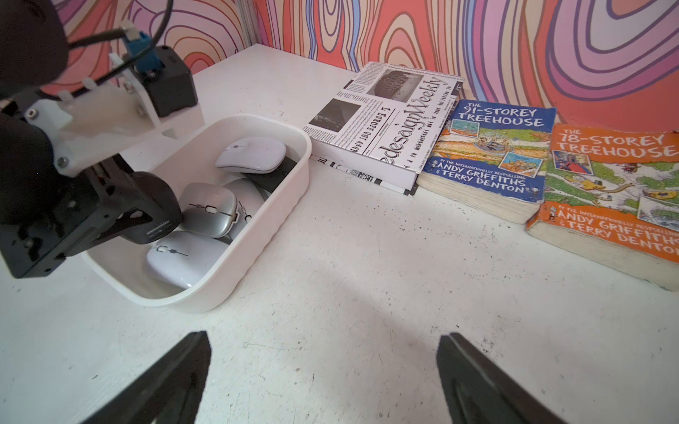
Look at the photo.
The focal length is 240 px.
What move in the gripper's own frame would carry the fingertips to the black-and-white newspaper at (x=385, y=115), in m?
It's 0.086 m right, 0.047 m up and 0.330 m forward.

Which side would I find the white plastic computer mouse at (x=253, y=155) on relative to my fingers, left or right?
Left for the white plastic computer mouse at (x=253, y=155).

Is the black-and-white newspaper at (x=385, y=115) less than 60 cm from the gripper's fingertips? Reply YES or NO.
YES.

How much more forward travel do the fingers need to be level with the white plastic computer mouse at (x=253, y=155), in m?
The white plastic computer mouse at (x=253, y=155): 0.257 m.

